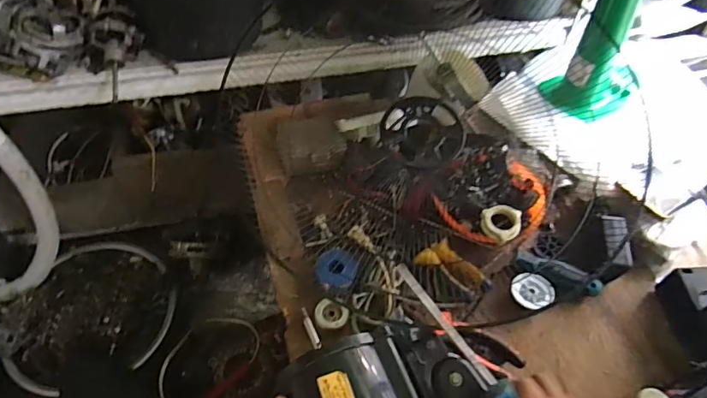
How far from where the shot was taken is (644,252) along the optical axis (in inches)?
26.72

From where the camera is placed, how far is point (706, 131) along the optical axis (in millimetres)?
865

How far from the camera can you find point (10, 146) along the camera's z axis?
0.763 m

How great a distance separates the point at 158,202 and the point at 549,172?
0.735 meters

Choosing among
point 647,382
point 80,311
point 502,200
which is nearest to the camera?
point 647,382

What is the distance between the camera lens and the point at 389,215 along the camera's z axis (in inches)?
28.51

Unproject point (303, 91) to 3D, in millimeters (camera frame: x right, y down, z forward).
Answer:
(-111, -234, 1069)

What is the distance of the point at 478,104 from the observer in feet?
2.559

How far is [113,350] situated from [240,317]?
9.07 inches

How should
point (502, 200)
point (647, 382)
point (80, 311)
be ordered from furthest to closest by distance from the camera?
point (80, 311) > point (502, 200) > point (647, 382)

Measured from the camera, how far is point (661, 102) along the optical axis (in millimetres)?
931

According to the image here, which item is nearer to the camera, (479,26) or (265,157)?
(265,157)

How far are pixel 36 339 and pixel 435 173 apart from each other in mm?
728

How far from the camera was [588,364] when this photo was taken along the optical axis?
59.4 cm

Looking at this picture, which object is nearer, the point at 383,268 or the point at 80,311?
the point at 383,268

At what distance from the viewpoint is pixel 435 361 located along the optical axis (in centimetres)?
50.1

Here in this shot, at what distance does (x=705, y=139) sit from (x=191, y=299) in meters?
0.969

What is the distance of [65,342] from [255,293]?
1.103 feet

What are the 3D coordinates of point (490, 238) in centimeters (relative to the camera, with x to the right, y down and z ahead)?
(18.1, 5.3, 64.8)

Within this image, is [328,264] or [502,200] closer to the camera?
[328,264]

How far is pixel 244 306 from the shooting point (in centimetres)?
95.5

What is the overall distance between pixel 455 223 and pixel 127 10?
61.5cm

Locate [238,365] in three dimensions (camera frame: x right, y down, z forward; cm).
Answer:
(-21.5, 31.1, 88.5)
